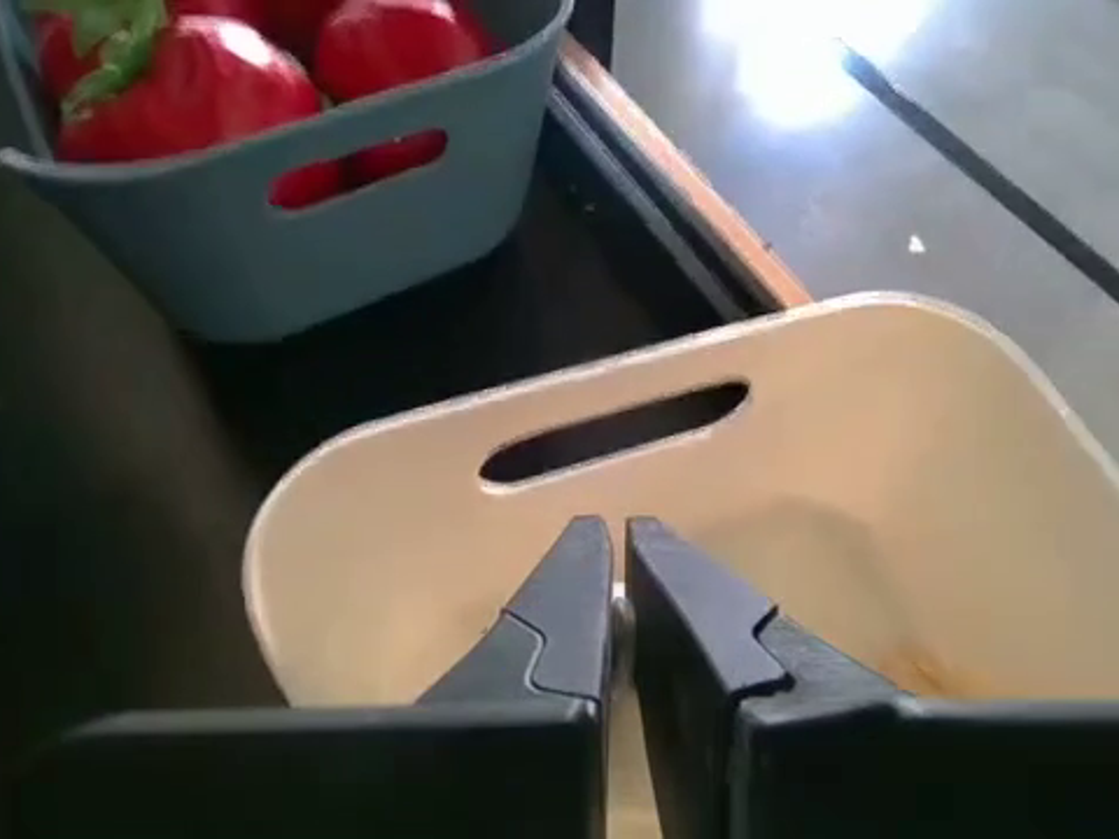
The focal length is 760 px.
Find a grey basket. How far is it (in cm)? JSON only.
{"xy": [250, 269], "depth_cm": 19.7}
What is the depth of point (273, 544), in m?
0.115
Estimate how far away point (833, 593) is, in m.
0.191
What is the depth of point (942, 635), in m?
0.176
